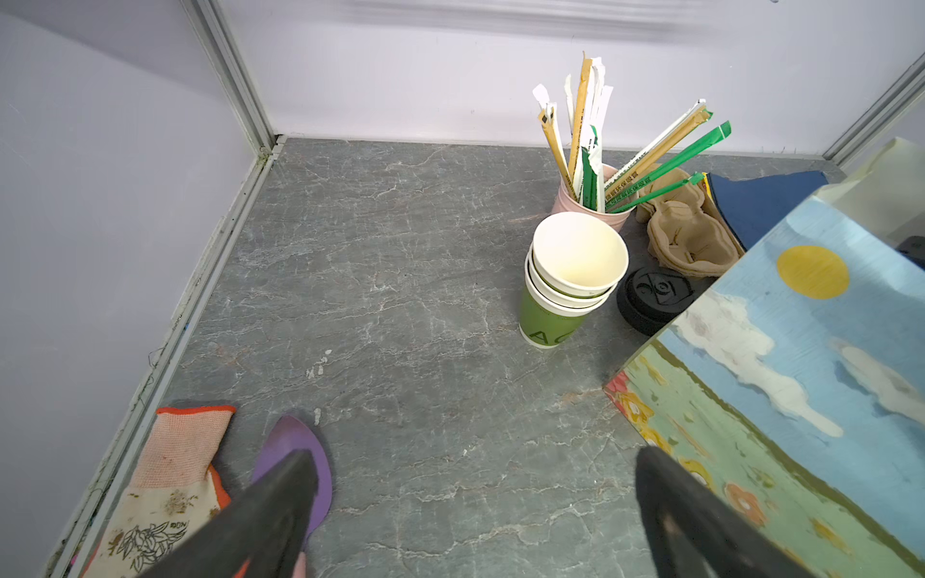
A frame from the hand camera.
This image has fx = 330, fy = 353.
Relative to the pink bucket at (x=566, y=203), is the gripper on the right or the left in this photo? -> Left.
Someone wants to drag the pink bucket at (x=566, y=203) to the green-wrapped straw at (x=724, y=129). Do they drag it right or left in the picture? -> Right.
